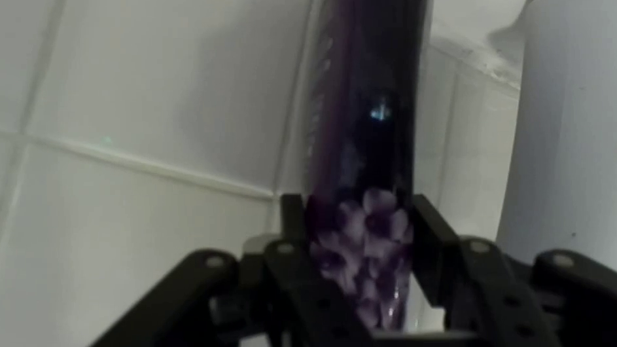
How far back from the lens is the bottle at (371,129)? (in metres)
Approx. 0.152 metres
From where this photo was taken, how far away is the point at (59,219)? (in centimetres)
Approx. 17.7 centimetres
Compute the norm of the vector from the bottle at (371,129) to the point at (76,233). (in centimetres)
Approx. 11.9 centimetres
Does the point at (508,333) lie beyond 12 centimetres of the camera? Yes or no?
No
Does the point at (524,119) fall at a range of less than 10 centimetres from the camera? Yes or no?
No
